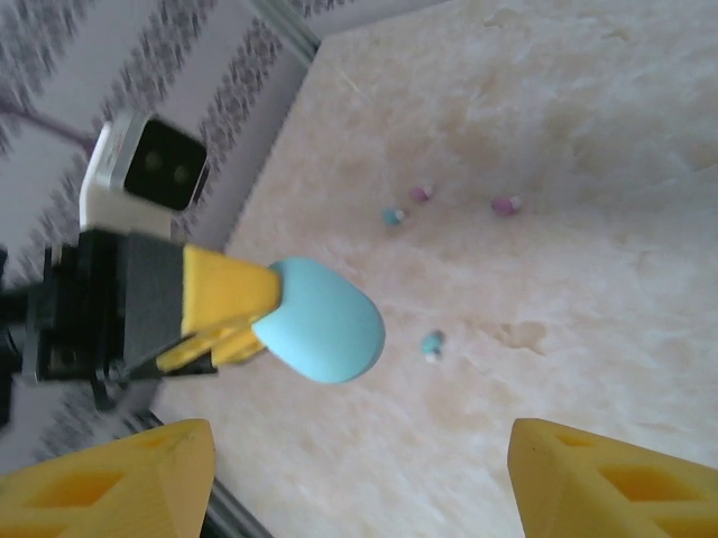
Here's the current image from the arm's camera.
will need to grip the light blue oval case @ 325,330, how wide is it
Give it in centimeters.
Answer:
4.5 cm
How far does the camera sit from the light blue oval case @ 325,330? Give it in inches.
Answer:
6.7 in
